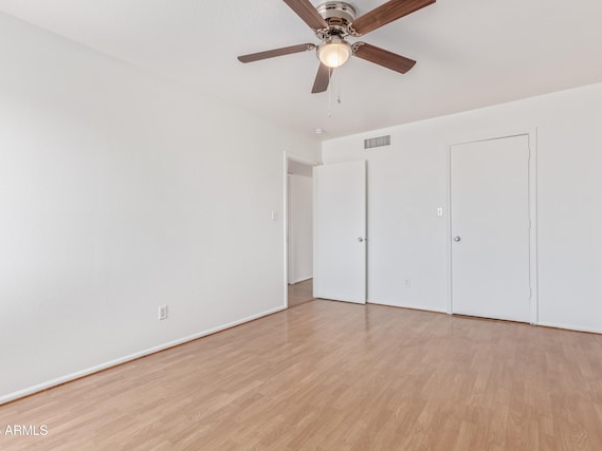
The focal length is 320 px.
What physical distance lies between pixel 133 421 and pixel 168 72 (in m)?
2.65

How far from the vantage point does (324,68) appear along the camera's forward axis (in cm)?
216

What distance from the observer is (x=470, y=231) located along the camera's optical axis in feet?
12.4

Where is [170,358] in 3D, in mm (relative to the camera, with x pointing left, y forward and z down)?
(1093, 2763, 1123)

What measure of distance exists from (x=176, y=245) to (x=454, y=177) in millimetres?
3234

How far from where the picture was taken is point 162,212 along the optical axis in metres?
2.95

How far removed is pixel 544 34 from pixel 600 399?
2.46 meters

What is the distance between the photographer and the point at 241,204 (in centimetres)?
372

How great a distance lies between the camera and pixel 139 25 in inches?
86.8

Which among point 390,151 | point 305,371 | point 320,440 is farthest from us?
point 390,151

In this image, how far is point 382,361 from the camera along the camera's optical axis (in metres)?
2.61

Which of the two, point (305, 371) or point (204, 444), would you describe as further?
point (305, 371)

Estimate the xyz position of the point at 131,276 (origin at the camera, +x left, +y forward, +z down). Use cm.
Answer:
(140, 272, 42)

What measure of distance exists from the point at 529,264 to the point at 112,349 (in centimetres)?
407

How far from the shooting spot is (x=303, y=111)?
376 cm

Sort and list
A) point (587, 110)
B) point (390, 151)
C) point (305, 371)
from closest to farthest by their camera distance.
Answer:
point (305, 371) < point (587, 110) < point (390, 151)

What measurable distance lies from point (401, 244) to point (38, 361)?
3.80 metres

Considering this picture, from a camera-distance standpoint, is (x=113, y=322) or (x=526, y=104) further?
(x=526, y=104)

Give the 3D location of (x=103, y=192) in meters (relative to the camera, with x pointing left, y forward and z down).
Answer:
(1.53, 2.56, -0.25)

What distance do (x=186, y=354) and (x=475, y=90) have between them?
12.2 ft

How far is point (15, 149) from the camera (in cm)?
214

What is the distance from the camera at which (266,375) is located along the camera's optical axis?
2417 mm

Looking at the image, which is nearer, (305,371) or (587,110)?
(305,371)
